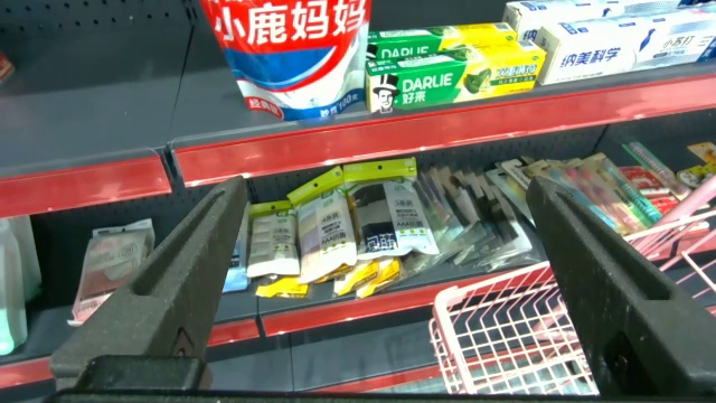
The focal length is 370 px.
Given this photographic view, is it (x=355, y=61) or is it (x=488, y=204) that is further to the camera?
(x=488, y=204)

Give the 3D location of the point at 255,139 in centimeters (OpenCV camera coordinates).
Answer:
(-9.8, -6.0, 35.2)

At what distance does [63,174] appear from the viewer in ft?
1.127

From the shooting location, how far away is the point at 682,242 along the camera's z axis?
761mm

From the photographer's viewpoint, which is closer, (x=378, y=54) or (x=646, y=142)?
(x=378, y=54)

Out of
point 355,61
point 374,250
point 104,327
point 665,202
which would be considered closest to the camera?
point 104,327

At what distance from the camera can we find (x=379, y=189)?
27.82 inches

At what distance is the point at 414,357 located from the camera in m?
0.948

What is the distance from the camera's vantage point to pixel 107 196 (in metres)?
0.359

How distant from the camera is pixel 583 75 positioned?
0.395m

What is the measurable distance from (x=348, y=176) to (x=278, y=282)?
0.244 metres

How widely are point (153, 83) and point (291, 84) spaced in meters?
0.207

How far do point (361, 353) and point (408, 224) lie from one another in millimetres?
482

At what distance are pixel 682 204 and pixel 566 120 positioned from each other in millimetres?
264

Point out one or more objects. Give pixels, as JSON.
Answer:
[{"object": "pink wire cart", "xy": [515, 335]}]

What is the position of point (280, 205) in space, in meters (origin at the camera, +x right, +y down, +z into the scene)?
(-0.165, 0.008, 0.780)

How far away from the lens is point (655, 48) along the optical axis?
1.302 feet

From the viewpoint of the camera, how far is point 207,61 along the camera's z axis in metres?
0.458
